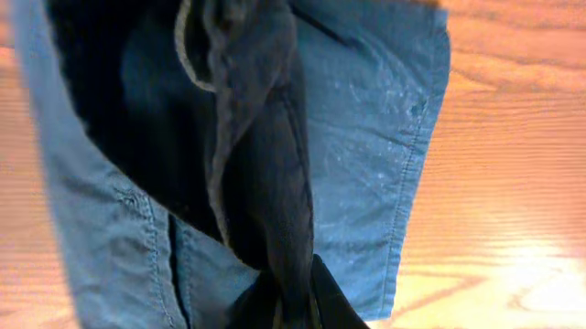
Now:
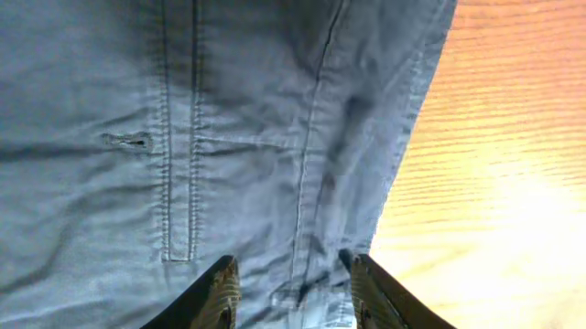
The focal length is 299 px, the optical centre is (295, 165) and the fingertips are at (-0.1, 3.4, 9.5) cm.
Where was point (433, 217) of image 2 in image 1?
[451, 251]
